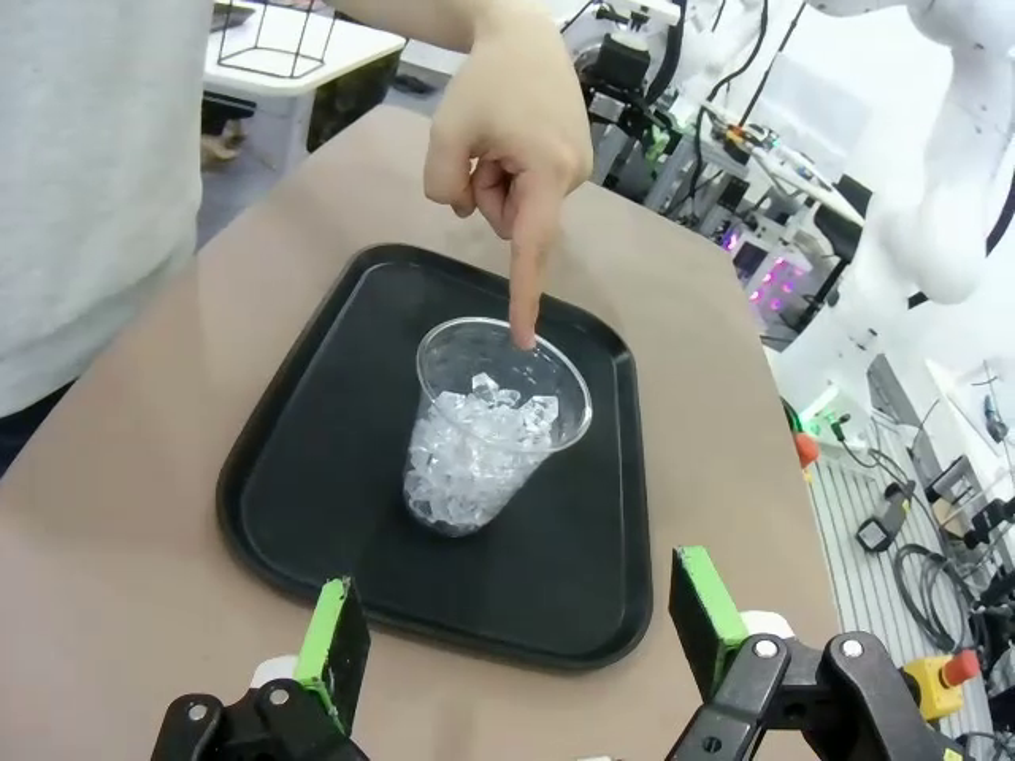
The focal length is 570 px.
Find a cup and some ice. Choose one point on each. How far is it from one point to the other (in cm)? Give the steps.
Cup: at (501, 405), depth ~ 29.8 cm
Ice: at (478, 444), depth ~ 27.1 cm
Gap in the image plane ~ 2.2 cm
Depth gap = 29.8 - 27.1 = 2.7 cm
Total distance = sqrt(gap in the image plane**2 + depth gap**2) = sqrt(2.2**2 + 2.7**2) = 3.5 cm
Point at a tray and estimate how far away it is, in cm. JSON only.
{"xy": [547, 587], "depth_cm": 33.8}
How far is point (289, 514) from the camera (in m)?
0.302
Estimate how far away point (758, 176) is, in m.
2.030
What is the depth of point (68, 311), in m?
0.299
